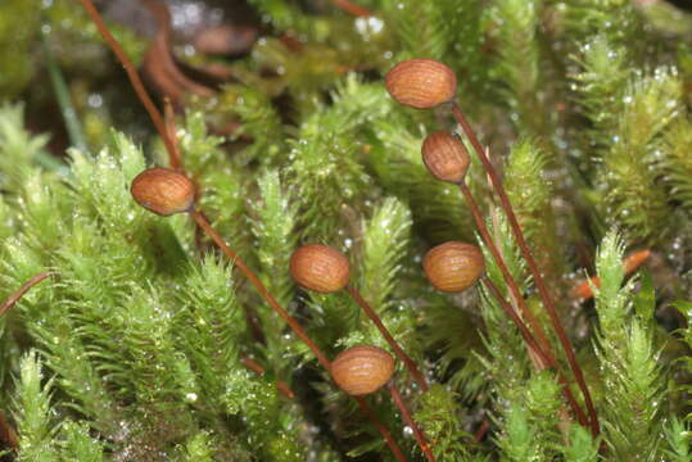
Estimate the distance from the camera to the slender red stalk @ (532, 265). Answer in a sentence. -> The slender red stalk @ (532, 265) appears at a camera distance of 1.7 inches.
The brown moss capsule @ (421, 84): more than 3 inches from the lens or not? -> Nope
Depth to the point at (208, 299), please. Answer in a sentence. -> The scene depth at the point at (208, 299) is 1.8 inches.
